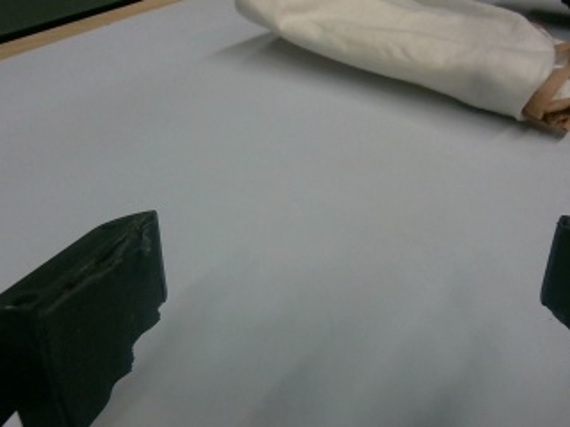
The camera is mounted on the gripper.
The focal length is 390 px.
Question: In this photo, does the spot at (262, 88) lie less than 30 centimeters from the point the shot was taken from?
Answer: Yep.

Question: Distance from the cloth at (412, 48) to the spot at (424, 72)?
Answer: I get 2.0 centimeters.

Question: Judging by depth only, is the spot at (549, 189) nearer to the viewer than the cloth at (412, 48)?
Answer: Yep.

Question: How far off is the spot at (332, 100) from whoever took this picture?
Answer: About 24.0 centimeters.

